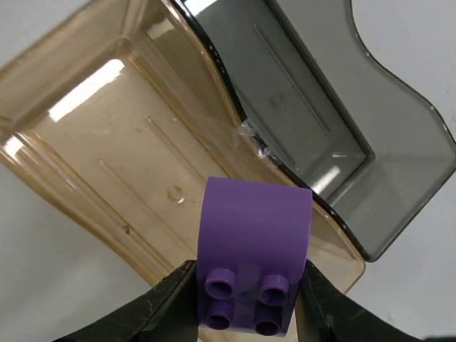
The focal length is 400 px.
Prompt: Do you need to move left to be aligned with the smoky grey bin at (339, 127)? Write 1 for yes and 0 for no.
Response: 0

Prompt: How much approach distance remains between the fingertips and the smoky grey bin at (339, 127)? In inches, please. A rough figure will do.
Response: Approx. 5 inches.

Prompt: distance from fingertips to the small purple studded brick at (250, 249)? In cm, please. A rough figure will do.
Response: Around 4 centimetres, I'd say.

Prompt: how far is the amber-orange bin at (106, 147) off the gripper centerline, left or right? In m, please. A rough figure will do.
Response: Something like 0.07 metres left.

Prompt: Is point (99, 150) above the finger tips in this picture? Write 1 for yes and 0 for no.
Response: 1.

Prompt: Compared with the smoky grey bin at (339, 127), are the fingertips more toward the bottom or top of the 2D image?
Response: The fingertips are nearer the bottom of the 2D image than the smoky grey bin at (339, 127).

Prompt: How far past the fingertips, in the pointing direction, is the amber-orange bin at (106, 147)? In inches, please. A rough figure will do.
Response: About 3 inches.

